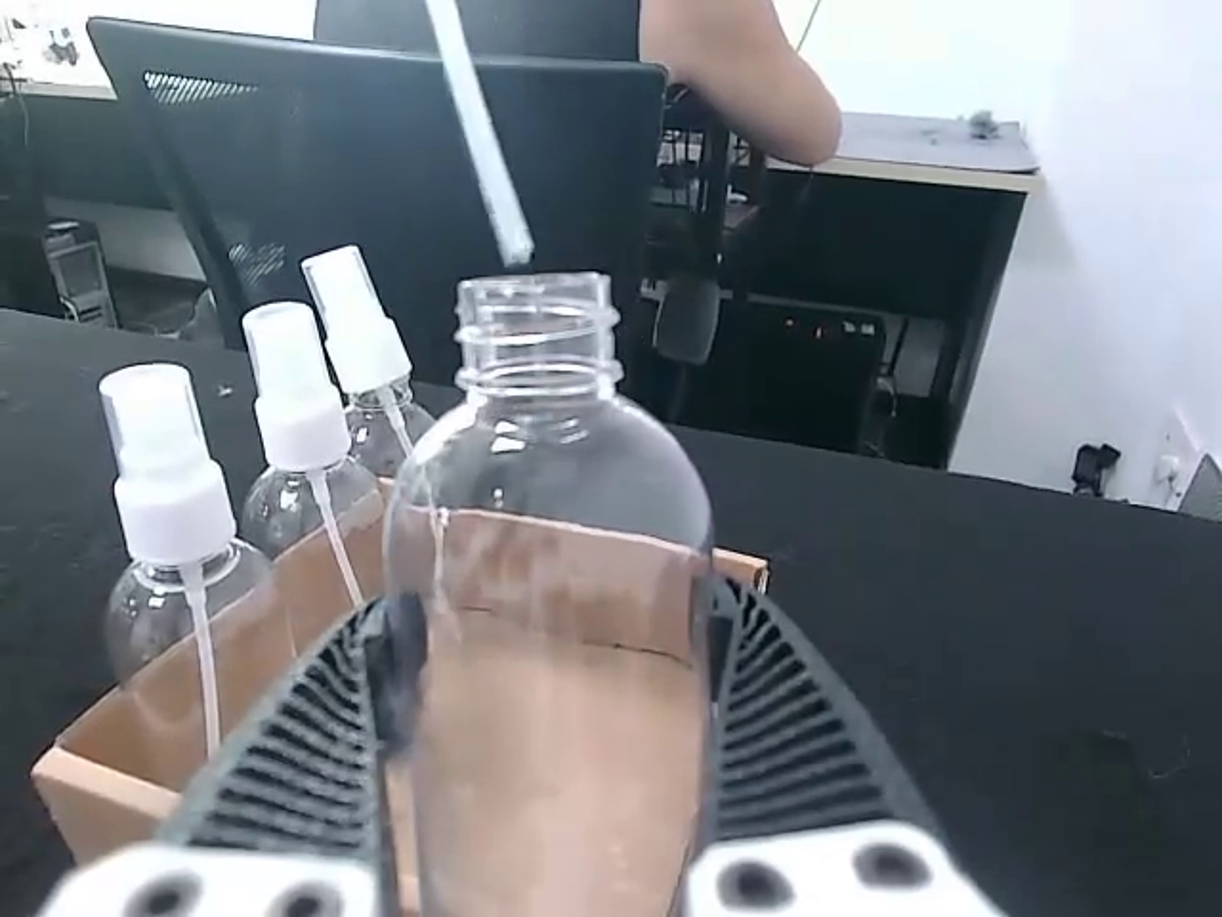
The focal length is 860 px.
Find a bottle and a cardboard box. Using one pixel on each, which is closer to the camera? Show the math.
Bottle: at (548, 516), depth: about 10.9 cm
Cardboard box: at (96, 784), depth: about 20.1 cm
Comparison: 10.9 < 20.1
Closer to the camera: bottle
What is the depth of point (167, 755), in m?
0.209
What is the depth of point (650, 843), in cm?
11.9
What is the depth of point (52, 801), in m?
0.210
